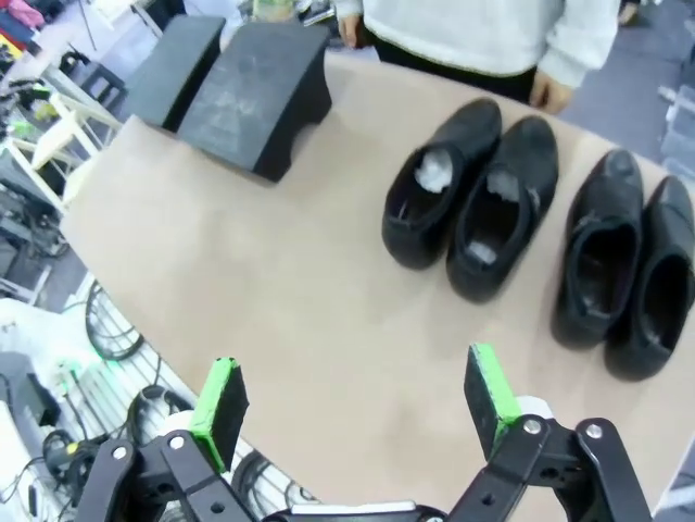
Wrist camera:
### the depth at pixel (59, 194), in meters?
Approximately 1.892 m.

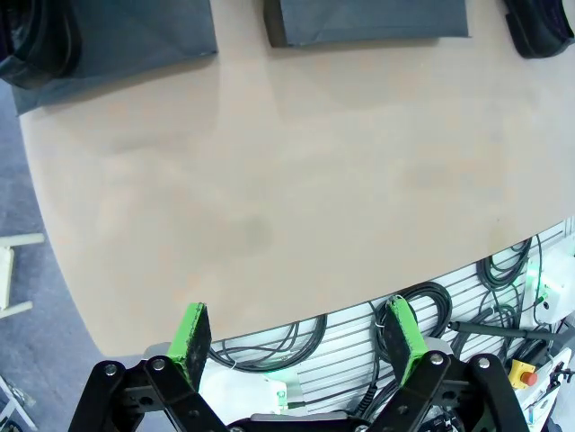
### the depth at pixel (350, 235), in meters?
Approximately 0.380 m.

